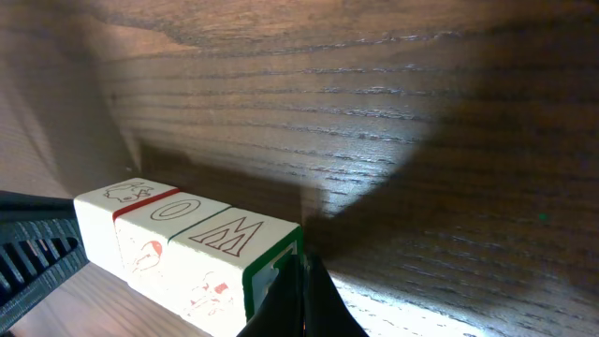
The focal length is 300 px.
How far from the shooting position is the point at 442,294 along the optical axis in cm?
8.2

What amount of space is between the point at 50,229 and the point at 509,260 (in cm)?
16.2

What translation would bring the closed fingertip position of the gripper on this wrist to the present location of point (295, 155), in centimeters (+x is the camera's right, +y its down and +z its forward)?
(0.0, -3.8, 0.2)

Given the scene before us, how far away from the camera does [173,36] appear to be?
0.112 m

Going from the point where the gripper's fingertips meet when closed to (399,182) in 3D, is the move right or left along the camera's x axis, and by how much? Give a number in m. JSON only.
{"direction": "right", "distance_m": 0.027}

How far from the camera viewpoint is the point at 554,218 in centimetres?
6.4

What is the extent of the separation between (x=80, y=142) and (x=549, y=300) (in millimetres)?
217

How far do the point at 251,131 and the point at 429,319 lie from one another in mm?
79

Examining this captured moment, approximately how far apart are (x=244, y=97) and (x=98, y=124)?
0.340ft

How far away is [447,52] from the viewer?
6.7 centimetres

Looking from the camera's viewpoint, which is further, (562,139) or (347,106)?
(347,106)

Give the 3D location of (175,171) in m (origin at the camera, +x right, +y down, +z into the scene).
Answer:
(-0.053, 0.002, 0.132)

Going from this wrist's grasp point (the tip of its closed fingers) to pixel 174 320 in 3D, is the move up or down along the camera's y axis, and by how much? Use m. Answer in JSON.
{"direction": "down", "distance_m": 0.051}

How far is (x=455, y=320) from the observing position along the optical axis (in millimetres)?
82

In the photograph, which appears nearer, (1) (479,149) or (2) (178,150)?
(1) (479,149)

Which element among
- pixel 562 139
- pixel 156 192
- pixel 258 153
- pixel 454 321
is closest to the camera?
pixel 562 139

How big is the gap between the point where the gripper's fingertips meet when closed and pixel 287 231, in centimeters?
1.5

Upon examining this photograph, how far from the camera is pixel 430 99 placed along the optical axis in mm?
71

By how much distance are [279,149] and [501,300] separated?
0.073 meters

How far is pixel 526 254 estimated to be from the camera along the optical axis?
2.73 inches

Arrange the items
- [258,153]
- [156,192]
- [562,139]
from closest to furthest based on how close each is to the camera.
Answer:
[562,139] → [258,153] → [156,192]

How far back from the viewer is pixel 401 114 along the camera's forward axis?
7.7 cm

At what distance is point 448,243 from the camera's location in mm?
78

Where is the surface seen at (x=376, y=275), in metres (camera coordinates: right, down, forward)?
(0.024, 0.033, 0.092)

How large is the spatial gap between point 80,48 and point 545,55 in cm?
18.5

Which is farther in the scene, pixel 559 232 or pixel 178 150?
pixel 178 150

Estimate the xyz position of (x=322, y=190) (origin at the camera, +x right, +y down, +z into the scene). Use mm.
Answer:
(8, 7, 94)
